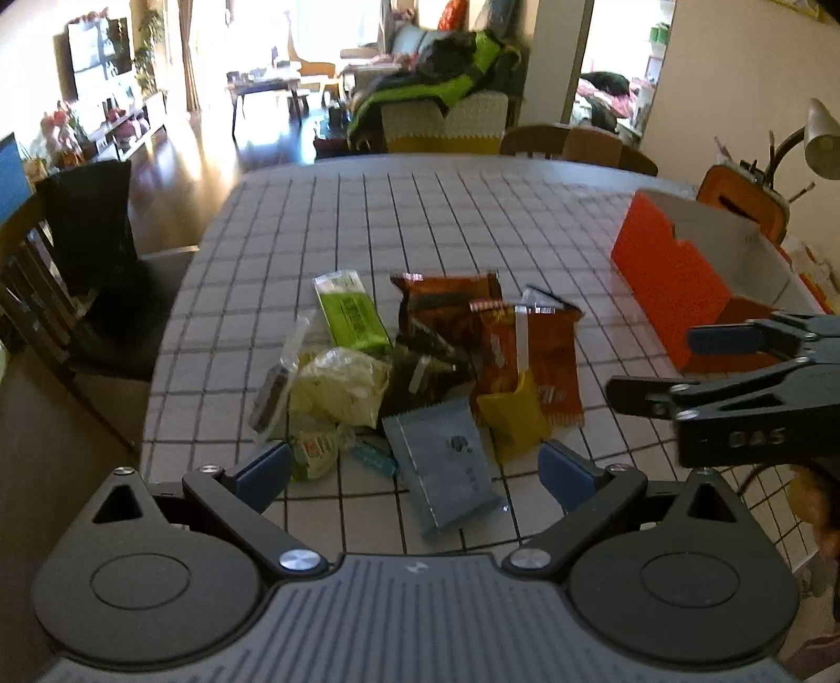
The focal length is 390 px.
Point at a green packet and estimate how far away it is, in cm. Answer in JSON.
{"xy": [357, 328], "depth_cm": 33.2}
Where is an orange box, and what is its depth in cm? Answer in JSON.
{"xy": [695, 264], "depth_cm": 31.4}
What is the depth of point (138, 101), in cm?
253.3
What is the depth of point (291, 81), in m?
2.649
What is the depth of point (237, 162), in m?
2.498
